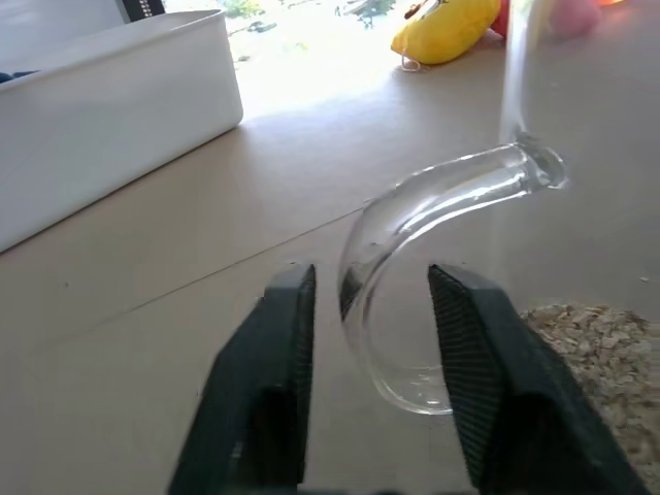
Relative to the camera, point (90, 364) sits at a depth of 171 mm.
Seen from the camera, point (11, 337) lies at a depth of 196 mm.
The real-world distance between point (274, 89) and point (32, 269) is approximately 301 mm.
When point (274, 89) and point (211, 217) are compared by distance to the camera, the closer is point (211, 217).
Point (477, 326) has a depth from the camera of 71 mm.
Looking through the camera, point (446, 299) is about 90 mm away.
